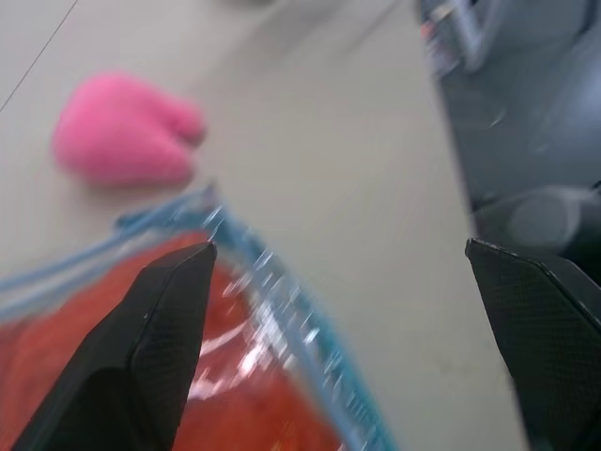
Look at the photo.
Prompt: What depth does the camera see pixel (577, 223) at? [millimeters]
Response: 357 mm

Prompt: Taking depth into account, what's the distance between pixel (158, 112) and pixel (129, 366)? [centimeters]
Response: 26.3 cm

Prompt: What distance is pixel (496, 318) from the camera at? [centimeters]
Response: 8.7 cm

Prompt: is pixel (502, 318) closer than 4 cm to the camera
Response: nope

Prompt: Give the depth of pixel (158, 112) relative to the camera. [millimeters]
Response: 281 mm

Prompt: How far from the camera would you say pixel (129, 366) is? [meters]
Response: 0.056 m

